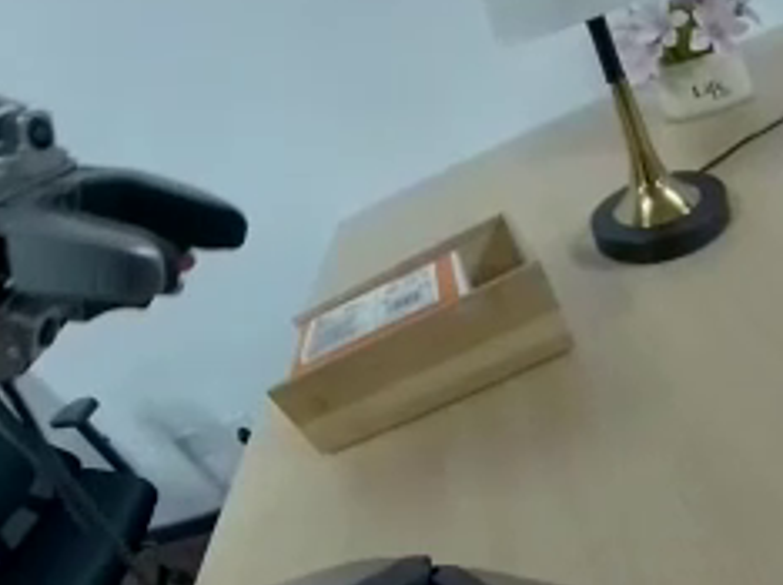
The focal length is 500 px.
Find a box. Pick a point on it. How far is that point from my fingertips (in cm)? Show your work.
Where the fingertips would meet: pixel (415, 557), depth ~ 10.7 cm
Box: pixel (433, 352), depth ~ 37.5 cm
Ahead = object depth - fingertip depth = 37.5 - 10.7 = 26.8 cm
Right of the fingertips ~ -0.3 cm
Down from the fingertips ~ -2.9 cm
Straight-line distance = sqrt(ahead**2 + right**2 + down**2) = sqrt(26.8**2 + (-0.3)**2 + (-2.9)**2) = 27.0 cm
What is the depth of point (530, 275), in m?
0.352
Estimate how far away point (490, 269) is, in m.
0.464
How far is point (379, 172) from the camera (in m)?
0.988
